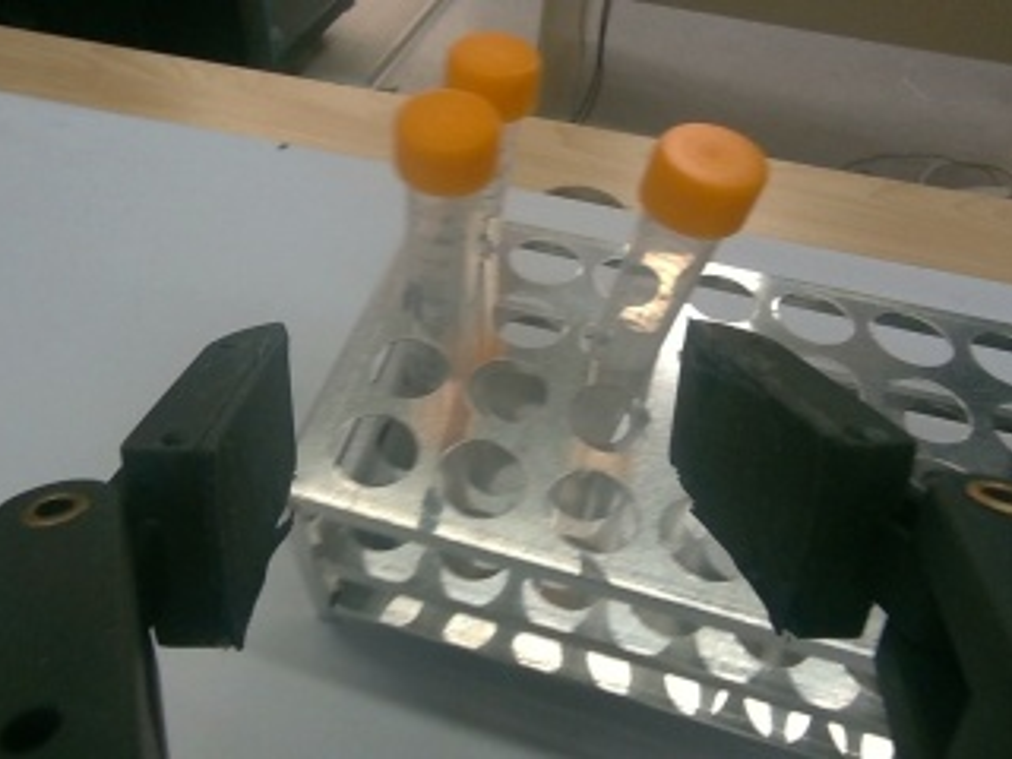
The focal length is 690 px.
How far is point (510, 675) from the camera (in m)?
0.188
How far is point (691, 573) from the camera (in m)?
0.130
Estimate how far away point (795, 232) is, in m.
0.344
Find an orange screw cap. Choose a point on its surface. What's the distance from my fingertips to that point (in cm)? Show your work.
Where the fingertips would meet: pixel (490, 419), depth ≈ 11.2 cm
Orange screw cap: pixel (494, 64), depth ≈ 14.6 cm
Ahead = object depth - fingertip depth = 14.6 - 11.2 = 3.4 cm
Right of the fingertips ≈ 0.4 cm
Down from the fingertips ≈ -7.3 cm
Straight-line distance = sqrt(ahead^2 + right^2 + down^2) = sqrt(3.4^2 + 0.4^2 + (-7.3)^2) = 8.1 cm
